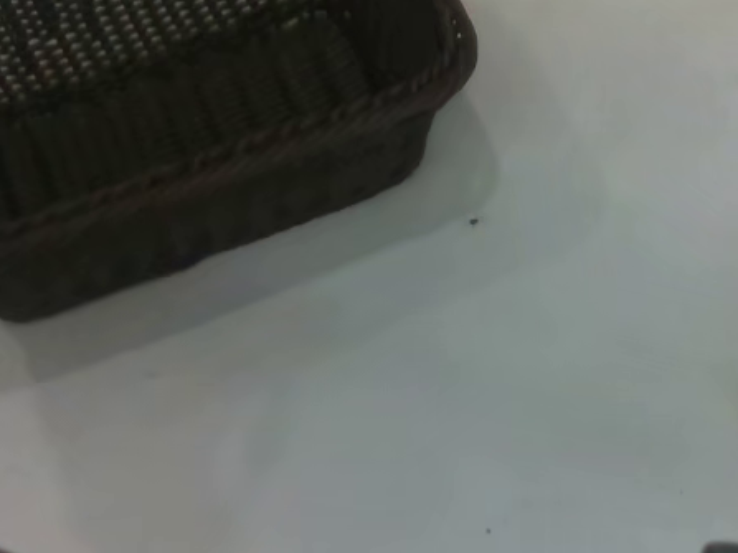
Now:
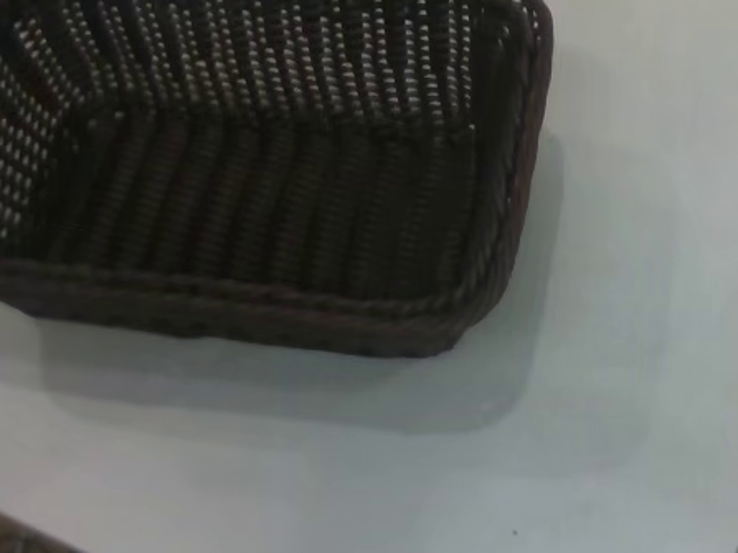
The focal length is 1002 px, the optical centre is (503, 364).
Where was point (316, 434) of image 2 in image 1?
[283, 440]
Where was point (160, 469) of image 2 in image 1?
[126, 482]
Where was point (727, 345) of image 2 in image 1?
[692, 334]
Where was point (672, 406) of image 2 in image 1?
[640, 397]
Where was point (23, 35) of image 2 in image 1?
out of view
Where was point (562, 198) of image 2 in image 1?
[522, 193]
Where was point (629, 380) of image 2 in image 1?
[596, 372]
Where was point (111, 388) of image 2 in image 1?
[73, 403]
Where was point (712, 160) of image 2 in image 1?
[671, 149]
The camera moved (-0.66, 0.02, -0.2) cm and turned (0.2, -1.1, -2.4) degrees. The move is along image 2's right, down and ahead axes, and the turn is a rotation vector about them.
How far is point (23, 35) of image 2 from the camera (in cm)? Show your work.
In image 1: out of view, so can't triangulate
Depth by eye ≈ 52.3 cm
